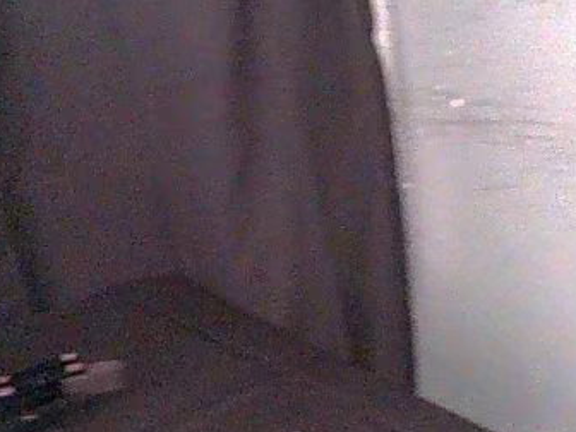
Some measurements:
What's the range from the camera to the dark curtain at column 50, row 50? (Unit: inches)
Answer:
30 in.
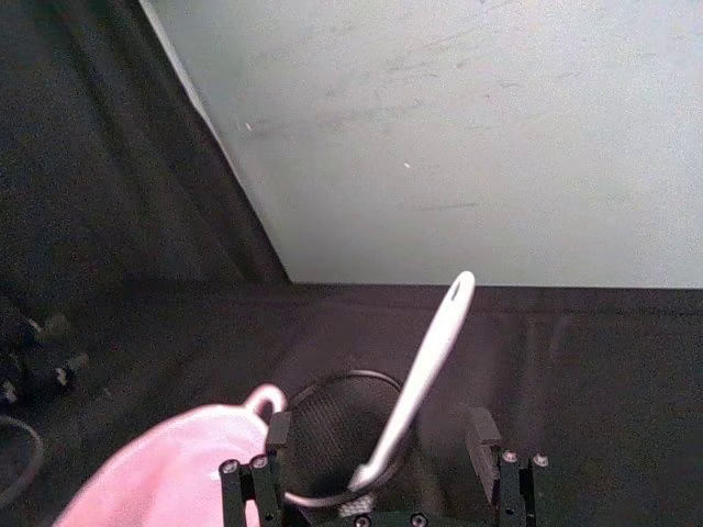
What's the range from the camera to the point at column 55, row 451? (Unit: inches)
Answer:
19 in.
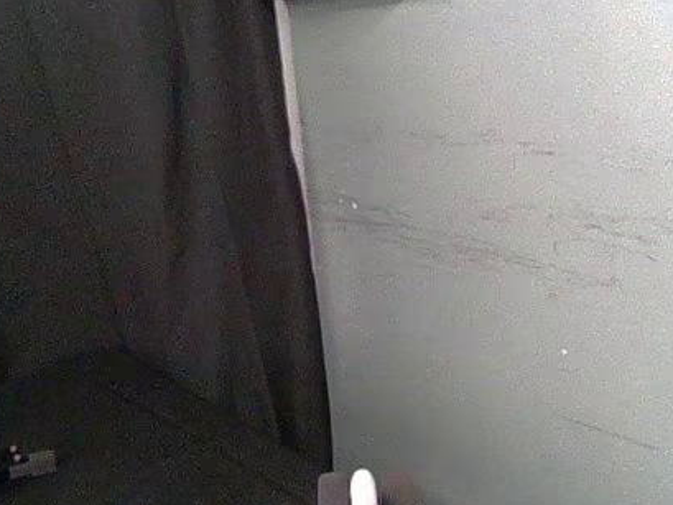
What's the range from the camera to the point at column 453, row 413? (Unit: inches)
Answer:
37 in.
